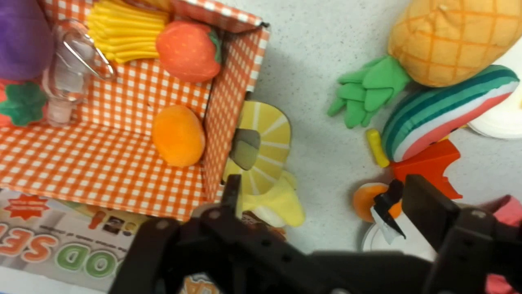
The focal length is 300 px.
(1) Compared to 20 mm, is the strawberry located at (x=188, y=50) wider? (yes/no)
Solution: yes
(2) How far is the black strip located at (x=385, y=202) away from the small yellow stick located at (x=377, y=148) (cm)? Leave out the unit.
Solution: 6.3
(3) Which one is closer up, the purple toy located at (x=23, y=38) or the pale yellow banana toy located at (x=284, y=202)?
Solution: purple toy
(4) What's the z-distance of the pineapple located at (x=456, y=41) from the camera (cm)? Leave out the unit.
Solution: 22.6
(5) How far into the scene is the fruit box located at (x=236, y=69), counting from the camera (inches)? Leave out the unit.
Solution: 9.3
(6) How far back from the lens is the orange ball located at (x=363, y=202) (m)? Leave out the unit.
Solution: 0.364
